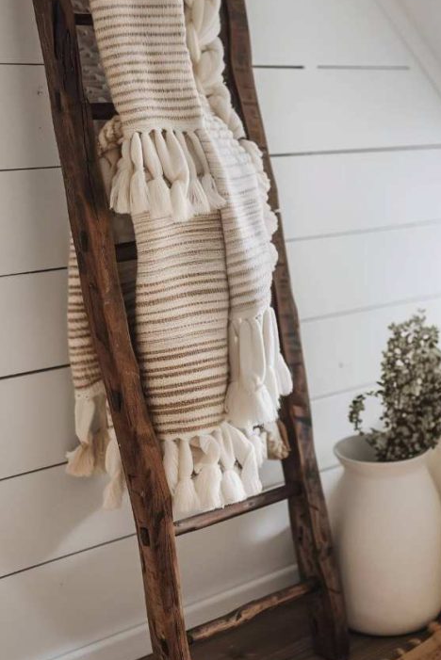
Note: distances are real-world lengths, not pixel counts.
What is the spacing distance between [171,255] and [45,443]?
405 mm

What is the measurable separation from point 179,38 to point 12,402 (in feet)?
2.09

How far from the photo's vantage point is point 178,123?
143cm

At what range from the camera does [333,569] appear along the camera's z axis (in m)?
1.70

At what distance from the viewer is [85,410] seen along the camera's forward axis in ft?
4.99

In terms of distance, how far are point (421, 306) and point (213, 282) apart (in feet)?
2.57

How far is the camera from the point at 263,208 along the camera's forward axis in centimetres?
156

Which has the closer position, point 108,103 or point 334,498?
point 108,103

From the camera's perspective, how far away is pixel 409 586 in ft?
5.63

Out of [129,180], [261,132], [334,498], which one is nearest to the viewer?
[129,180]

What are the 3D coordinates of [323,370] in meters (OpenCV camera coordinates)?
(0.21, 0.08, 1.93)

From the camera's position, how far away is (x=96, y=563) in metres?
1.67

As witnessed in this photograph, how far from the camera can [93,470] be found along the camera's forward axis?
1565 mm

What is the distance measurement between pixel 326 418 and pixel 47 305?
26.6 inches

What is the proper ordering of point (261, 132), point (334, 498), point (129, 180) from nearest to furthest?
point (129, 180) < point (261, 132) < point (334, 498)

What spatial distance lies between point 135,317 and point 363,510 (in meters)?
0.58

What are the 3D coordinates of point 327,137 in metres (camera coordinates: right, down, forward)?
(0.21, -0.38, 1.87)

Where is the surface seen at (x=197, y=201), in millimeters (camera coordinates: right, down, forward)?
(-35, -192, 1407)

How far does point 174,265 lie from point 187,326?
0.09 m

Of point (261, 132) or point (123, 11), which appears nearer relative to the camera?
point (123, 11)

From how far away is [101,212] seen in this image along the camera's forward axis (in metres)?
1.41

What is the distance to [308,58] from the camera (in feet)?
5.96

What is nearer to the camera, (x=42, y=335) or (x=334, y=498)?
(x=42, y=335)
